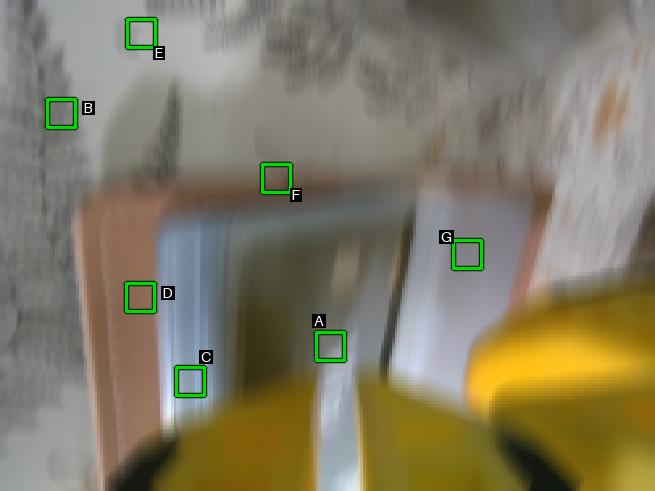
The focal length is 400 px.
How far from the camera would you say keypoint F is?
It's about 3.6 in away.
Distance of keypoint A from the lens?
Its depth is about 3.9 in.
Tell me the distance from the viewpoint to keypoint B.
The depth is 2.3 in.
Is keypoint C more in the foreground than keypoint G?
yes
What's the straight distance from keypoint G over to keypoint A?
Close to 2.6 in.
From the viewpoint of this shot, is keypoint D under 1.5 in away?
no
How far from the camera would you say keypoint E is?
The depth is 2.5 in.
